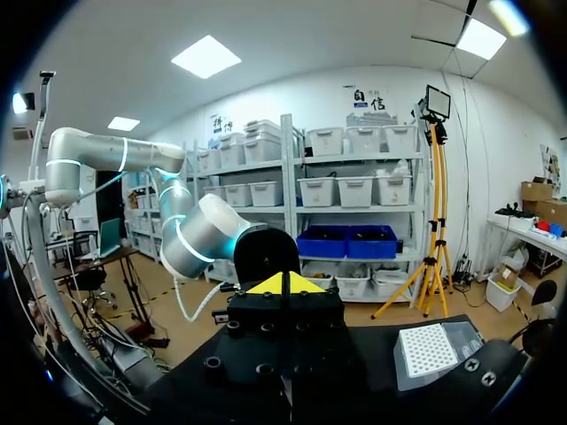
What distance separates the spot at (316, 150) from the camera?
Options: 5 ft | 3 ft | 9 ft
5 ft
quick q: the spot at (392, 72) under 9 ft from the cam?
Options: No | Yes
Yes
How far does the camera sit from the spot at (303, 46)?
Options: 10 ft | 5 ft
5 ft
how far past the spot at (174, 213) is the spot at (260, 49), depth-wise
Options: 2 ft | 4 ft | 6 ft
4 ft
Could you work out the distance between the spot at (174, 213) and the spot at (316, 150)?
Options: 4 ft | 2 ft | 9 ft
4 ft
